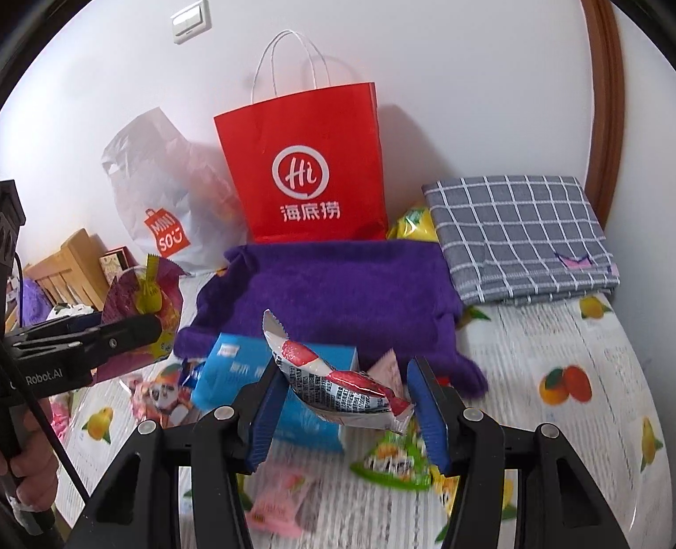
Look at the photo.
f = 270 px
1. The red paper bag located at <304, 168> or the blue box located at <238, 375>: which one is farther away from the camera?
the red paper bag
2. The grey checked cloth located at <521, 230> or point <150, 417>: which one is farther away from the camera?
the grey checked cloth located at <521, 230>
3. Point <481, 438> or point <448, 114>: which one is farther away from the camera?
point <448, 114>
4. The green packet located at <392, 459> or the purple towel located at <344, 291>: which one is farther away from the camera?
the purple towel
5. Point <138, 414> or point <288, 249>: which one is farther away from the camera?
point <288, 249>
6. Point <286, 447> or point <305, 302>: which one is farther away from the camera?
point <305, 302>
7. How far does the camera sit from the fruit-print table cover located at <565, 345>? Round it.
approximately 25 centimeters
